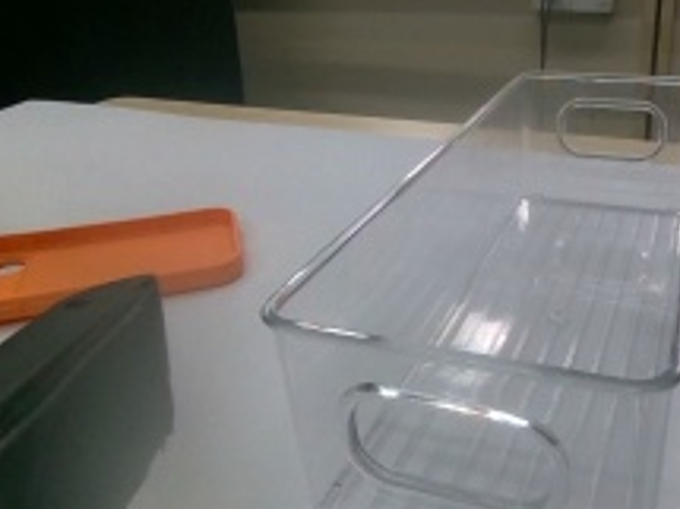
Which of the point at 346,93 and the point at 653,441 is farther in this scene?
the point at 346,93

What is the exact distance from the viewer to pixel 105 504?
0.265 feet

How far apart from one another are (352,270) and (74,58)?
59.89 inches

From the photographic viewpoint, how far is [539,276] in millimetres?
310

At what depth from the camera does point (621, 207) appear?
1.188ft

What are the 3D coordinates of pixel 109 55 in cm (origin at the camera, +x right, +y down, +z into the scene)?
(-50.2, -44.1, 159.8)

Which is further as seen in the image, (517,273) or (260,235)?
(260,235)

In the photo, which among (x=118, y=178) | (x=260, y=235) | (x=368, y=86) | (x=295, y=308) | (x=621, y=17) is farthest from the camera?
(x=368, y=86)

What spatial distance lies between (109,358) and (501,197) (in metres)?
0.291

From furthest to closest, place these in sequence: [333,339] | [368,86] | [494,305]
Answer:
[368,86]
[494,305]
[333,339]

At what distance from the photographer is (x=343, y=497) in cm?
19.2

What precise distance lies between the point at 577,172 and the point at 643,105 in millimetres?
57

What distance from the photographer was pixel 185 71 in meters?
1.533

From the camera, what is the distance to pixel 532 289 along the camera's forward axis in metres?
0.302

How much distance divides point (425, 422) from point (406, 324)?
3.13 inches

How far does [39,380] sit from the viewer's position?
70mm

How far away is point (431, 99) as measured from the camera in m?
1.666

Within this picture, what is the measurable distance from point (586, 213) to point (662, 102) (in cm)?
7.0

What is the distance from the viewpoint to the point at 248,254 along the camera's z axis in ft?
1.208

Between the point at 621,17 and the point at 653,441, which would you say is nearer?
the point at 653,441

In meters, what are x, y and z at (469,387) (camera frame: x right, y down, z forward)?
(0.029, 0.030, 0.153)

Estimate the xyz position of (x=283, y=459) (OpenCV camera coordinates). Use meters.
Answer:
(-0.018, 0.068, 0.231)

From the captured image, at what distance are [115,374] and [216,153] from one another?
452 millimetres
